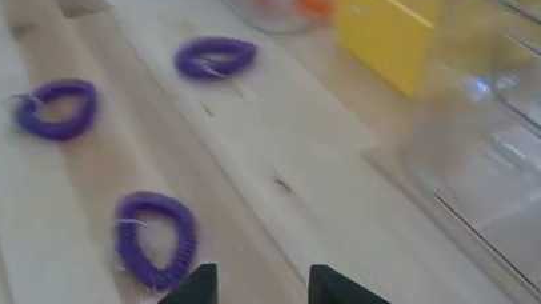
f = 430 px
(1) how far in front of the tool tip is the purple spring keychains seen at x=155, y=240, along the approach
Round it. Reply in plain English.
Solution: The fingertips would draw level with the purple spring keychains seen at x=155, y=240 after a forward move of 4 in.
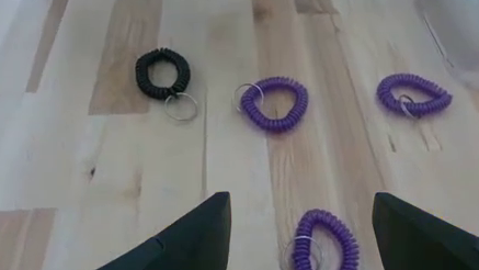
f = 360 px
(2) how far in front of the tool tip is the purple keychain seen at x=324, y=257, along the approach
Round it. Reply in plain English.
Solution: The fingertips would draw level with the purple keychain seen at x=324, y=257 after a forward move of 3 in.
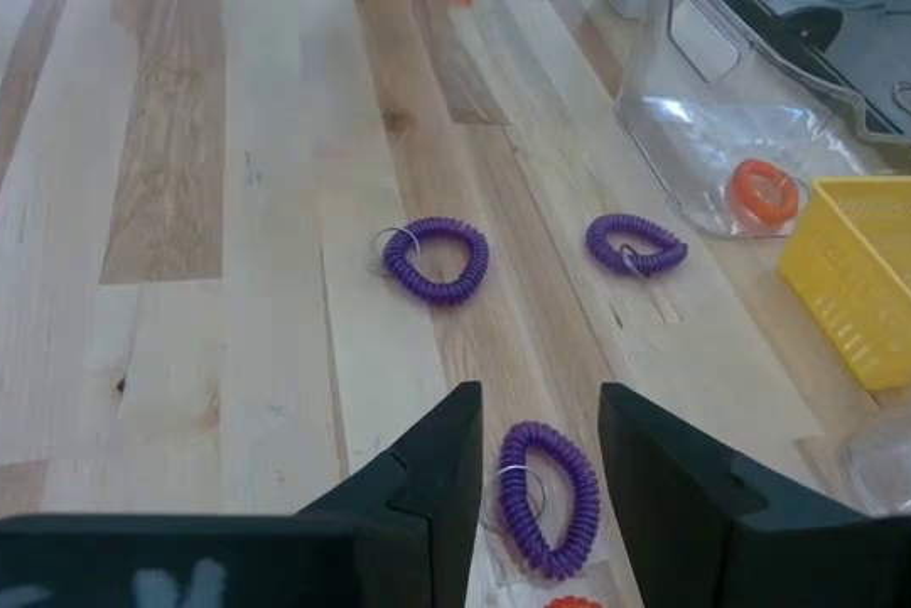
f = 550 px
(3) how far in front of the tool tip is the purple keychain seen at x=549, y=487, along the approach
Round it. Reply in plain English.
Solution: The fingertips would draw level with the purple keychain seen at x=549, y=487 after a forward move of 3 in.
